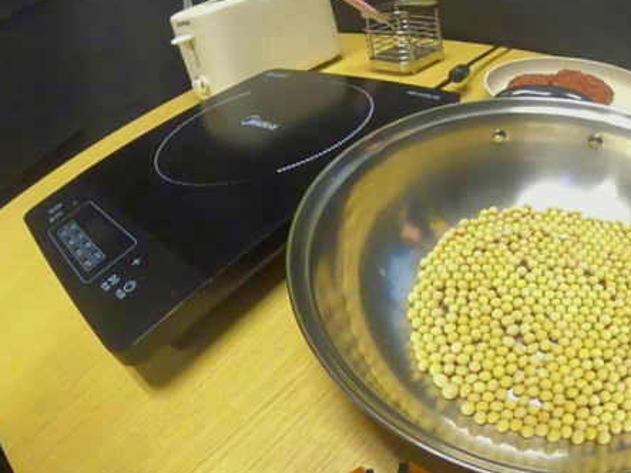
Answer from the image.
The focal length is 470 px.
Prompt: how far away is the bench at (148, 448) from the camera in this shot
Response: 22 cm

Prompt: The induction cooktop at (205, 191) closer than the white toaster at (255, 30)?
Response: yes

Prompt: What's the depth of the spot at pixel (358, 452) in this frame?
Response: 20 cm

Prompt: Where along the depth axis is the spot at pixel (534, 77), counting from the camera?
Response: 45 cm

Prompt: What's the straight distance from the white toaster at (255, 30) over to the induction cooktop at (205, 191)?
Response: 33 cm

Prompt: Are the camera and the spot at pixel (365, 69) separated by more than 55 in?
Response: no

